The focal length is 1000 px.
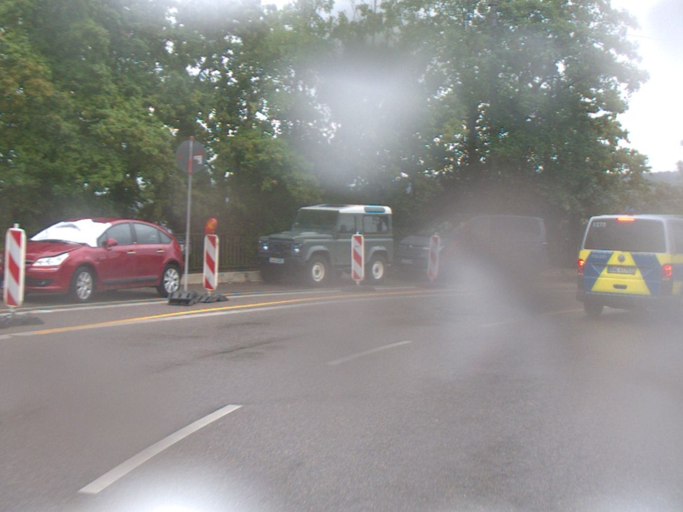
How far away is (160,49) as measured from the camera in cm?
2799

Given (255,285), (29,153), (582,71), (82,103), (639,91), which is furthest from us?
(639,91)

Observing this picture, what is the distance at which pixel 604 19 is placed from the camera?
1357 inches

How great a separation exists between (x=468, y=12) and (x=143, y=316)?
21.9 meters

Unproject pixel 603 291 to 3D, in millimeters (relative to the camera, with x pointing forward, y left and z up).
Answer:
(18906, -4831, -626)

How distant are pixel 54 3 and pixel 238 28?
19.5ft

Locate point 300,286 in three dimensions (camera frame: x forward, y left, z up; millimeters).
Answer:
(24975, 1025, -721)

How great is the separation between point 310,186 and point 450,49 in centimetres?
866

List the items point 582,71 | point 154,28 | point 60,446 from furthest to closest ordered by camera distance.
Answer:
point 582,71
point 154,28
point 60,446

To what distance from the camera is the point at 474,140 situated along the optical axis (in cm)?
3658

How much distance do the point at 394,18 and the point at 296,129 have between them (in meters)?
10.3

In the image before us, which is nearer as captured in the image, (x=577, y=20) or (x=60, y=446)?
(x=60, y=446)

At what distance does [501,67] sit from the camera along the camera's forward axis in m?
32.3

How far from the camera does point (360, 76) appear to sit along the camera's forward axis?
3106 cm

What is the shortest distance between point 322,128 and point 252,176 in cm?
540

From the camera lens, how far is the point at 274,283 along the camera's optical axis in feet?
84.0

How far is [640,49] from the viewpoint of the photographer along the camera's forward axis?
1347 inches

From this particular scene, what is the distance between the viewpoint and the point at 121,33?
1015 inches

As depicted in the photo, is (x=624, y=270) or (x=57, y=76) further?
(x=57, y=76)

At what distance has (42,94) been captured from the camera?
21.0m

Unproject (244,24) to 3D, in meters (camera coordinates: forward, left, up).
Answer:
(29.43, 2.88, 6.55)

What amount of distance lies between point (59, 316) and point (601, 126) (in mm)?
30428

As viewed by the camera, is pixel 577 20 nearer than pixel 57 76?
No
